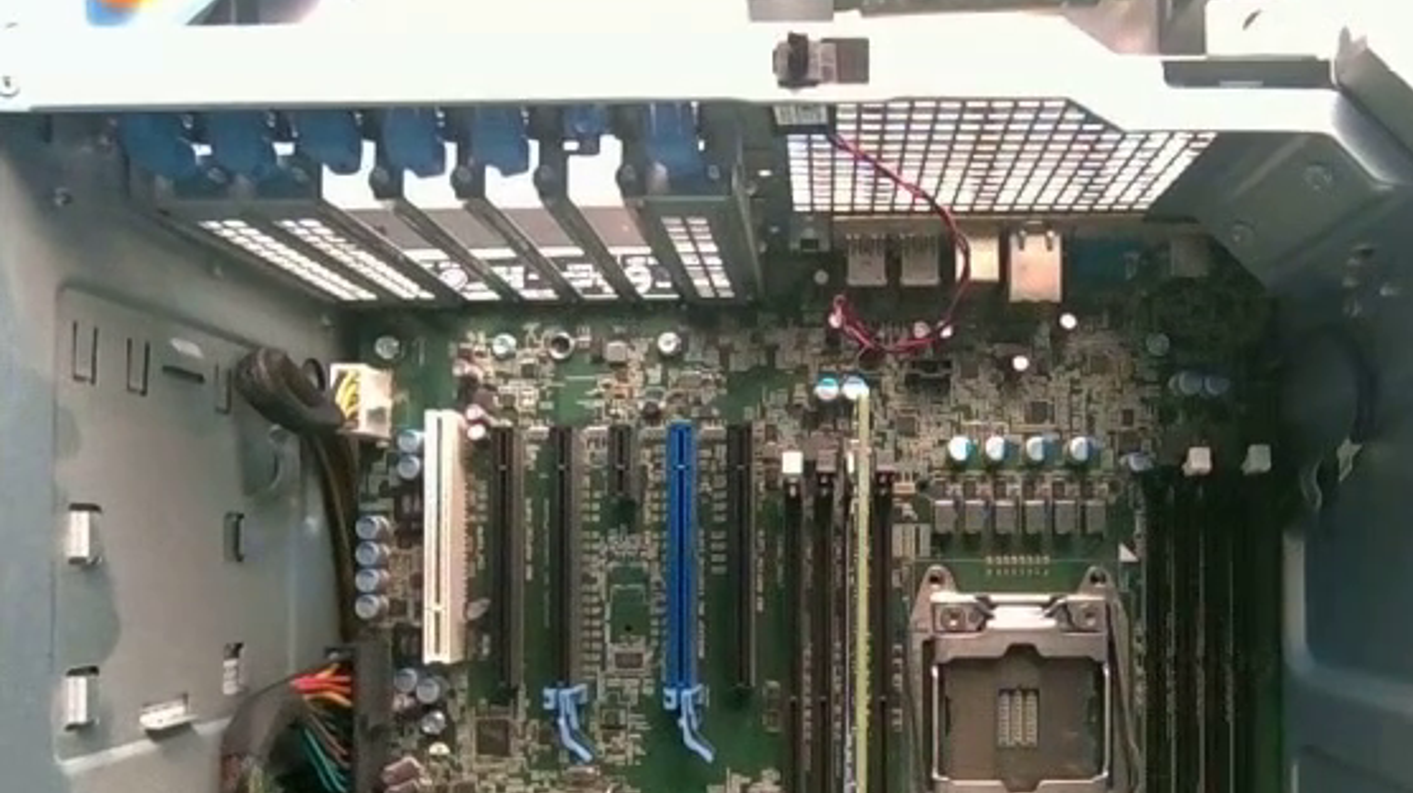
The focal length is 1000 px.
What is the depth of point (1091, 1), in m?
0.344
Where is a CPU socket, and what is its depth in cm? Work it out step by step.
Pixel: (1025, 748)
Opposite edges: (911, 714), (1129, 714)
Size in pixels = 1129 - 911 = 218 px
True size ~ 7.5 cm
Distance = focal length * true size / size in pixels = 1000 * 7.5 / 218 = 34.4 cm
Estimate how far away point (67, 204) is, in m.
0.226
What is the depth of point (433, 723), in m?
0.348
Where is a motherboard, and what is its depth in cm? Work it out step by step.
Pixel: (766, 608)
Opposite edges: (397, 675), (1273, 644)
Size in pixels = sqrt((1273 - 397)**2 + (675 - 644)**2) = 877 px
True size ~ 30.3 cm
Distance = focal length * true size / size in pixels = 1000 * 30.3 / 877 = 34.5 cm
